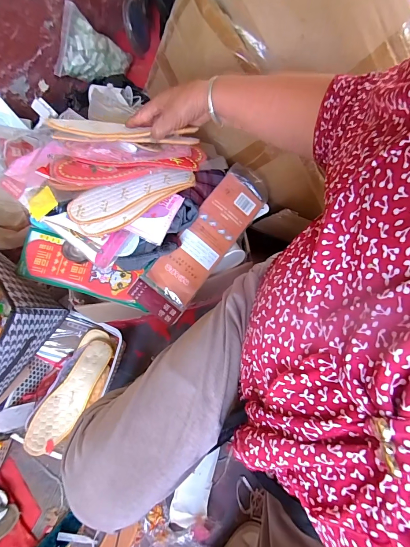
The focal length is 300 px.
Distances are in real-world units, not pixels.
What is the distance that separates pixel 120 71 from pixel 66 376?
1141 mm

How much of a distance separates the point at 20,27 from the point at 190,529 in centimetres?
141.3

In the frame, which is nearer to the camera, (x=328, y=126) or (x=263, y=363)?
(x=263, y=363)

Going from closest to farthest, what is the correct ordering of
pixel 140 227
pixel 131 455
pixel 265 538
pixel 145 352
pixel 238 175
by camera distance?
pixel 131 455, pixel 265 538, pixel 140 227, pixel 238 175, pixel 145 352

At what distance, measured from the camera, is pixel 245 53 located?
49.8cm

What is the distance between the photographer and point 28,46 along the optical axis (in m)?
0.96

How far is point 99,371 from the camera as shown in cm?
71.7

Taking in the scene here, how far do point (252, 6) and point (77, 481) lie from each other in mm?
666

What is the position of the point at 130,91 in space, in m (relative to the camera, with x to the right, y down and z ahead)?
(-0.255, -0.617, 1.041)

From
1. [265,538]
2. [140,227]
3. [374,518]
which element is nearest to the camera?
[374,518]

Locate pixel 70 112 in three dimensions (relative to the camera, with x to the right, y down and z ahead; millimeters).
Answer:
(-389, -465, 883)

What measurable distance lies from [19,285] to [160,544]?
0.62 m

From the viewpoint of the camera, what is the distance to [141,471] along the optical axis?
1.004 ft

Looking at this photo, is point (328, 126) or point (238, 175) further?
point (238, 175)

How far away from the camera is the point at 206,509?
65.2cm

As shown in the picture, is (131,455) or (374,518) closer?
(374,518)

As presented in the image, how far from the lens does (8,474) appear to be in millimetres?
711

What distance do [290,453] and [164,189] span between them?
44.1 cm

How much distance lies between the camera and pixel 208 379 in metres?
0.35

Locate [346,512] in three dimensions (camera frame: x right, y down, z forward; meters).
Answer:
(0.091, 0.154, 0.192)

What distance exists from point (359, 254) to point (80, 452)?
13.24 inches

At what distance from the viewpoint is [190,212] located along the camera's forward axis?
0.56m

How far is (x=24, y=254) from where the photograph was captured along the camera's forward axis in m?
0.59
